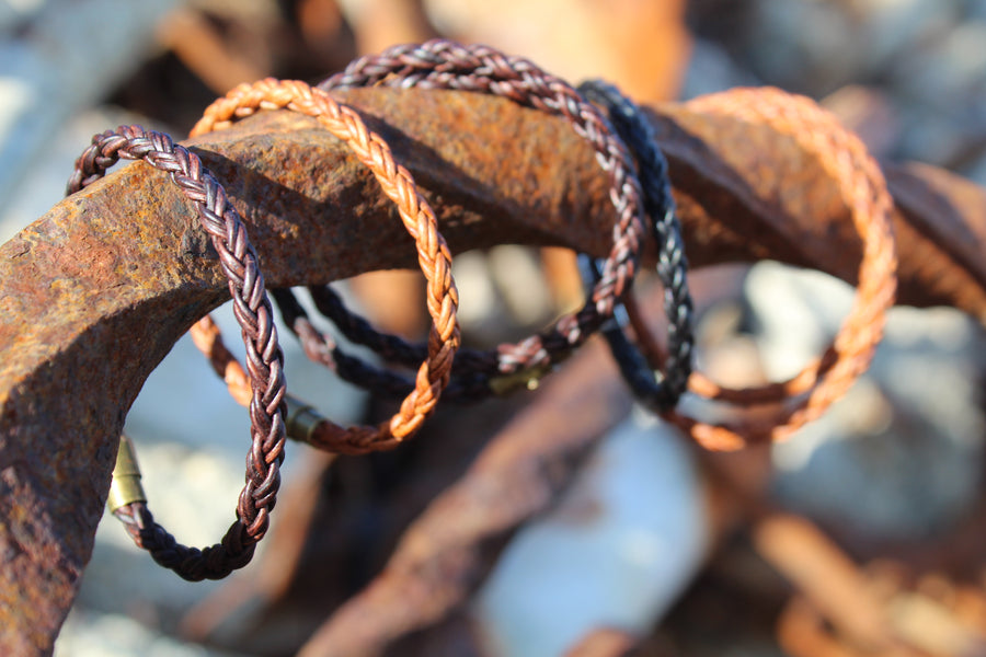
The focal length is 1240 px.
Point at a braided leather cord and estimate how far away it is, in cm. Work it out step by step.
Location: (254, 343)
Edge pixels: (165, 136), (244, 563)
Span in the image = √((244 − 165)² + (563 − 136)²) = 434 px
Actual span ≈ 6.5 cm
Depth = focal length × actual span / span in the image = 1240 × 6.5 / 434 = 18.6 cm
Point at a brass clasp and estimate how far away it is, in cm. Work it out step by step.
Location: (125, 477)
Edge pixels: (124, 505), (127, 438)
Span in the image = √((127 − 124)² + (505 − 438)²) = 67 px
Actual span ≈ 1.1 cm
Depth = focal length × actual span / span in the image = 1240 × 1.1 / 67 = 20.4 cm
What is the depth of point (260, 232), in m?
0.200
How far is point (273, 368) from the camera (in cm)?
18.5
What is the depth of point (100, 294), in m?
0.180
